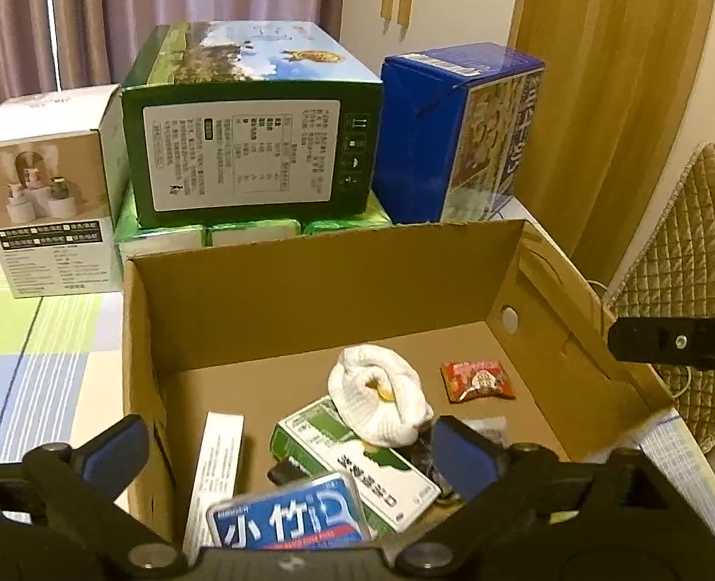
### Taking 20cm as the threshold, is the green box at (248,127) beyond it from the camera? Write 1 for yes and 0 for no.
1

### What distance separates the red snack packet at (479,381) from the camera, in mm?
406mm or so.

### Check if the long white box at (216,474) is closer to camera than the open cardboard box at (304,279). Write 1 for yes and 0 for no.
1

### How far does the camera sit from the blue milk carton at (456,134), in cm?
About 41cm from the camera.

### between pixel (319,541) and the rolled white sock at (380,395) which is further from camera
The rolled white sock at (380,395) is deeper.

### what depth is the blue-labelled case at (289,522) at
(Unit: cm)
Maybe 22cm.

